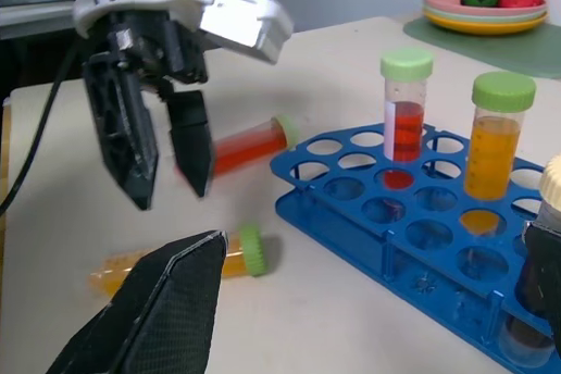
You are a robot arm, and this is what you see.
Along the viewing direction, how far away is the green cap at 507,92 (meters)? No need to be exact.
Roughly 0.23 m.

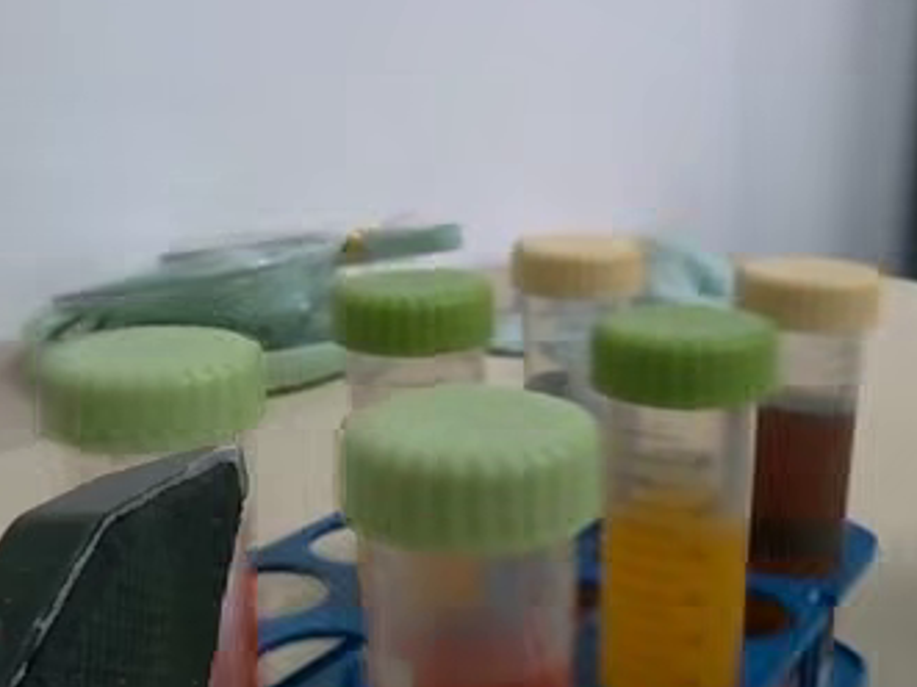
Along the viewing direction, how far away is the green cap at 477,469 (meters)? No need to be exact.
Roughly 0.13 m.

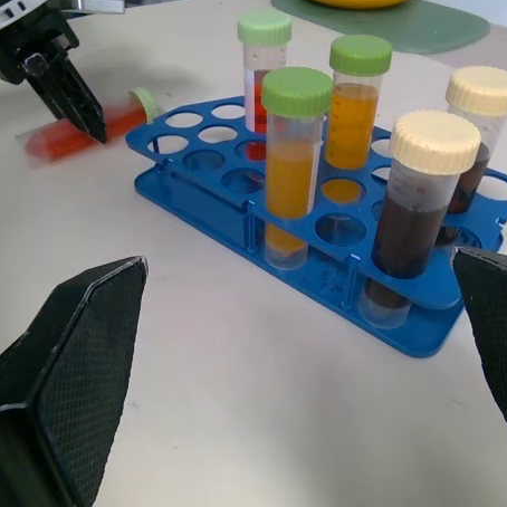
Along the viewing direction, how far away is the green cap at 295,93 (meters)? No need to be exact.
Roughly 0.20 m.

